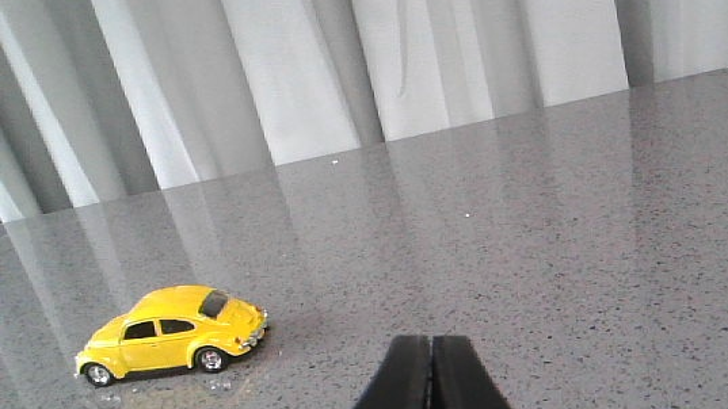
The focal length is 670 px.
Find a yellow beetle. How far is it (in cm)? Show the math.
Position in the image: (182, 325)
Edge pixels: (87, 343), (267, 319)
Size in pixels = sqrt((267 - 87)^2 + (343 - 319)^2) = 182 px
Physical size ≈ 10.2 cm
Distance from the camera = focal length * physical size / size in pixels = 670 * 10.2 / 182 = 37.5 cm
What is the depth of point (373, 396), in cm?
9.0
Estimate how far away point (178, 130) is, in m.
0.748
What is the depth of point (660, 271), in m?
0.371
